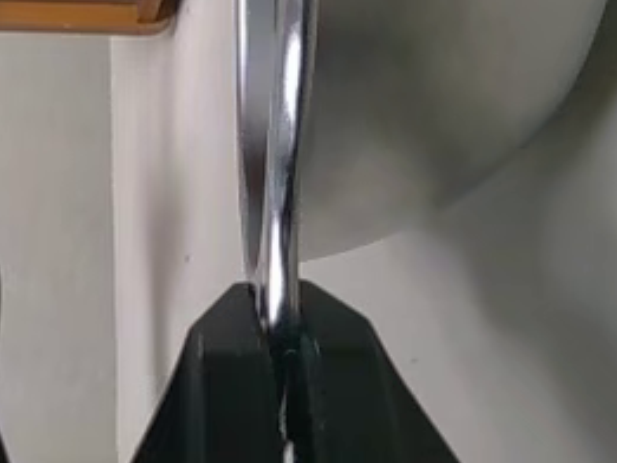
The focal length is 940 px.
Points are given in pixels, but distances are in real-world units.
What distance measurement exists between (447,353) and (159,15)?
0.34m

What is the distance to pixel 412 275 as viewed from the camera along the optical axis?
0.20 m

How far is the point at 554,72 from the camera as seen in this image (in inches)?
4.89

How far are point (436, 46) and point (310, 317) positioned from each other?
3.5cm

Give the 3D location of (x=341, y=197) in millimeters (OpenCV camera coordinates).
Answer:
(4, -4, 117)

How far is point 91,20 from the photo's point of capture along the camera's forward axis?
1.512 feet

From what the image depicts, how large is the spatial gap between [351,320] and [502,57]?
0.04m

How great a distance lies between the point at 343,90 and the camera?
99mm

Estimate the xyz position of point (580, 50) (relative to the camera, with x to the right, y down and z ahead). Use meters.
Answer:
(0.035, -0.023, 0.126)

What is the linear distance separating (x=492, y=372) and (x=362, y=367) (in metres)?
0.08

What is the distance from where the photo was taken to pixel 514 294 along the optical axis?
15.9 cm

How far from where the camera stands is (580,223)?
0.14m

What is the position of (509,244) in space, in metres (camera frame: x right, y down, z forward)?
(0.033, 0.002, 0.161)

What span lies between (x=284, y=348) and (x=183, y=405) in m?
0.01

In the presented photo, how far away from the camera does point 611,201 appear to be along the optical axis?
0.445ft

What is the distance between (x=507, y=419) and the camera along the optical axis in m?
0.16

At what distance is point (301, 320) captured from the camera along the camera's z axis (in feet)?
0.30
